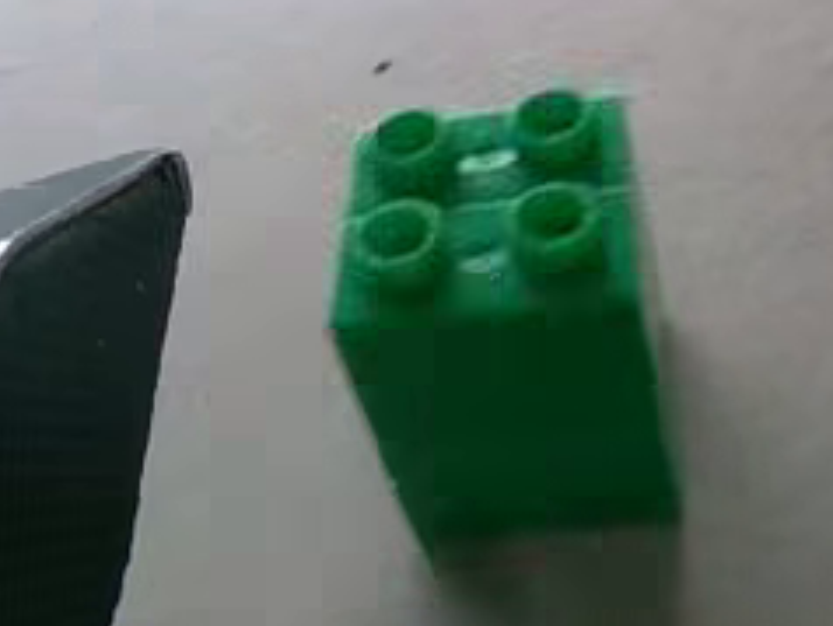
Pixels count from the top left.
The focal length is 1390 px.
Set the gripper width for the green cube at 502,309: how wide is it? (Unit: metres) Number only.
0.029
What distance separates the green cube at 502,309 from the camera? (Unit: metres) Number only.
0.128
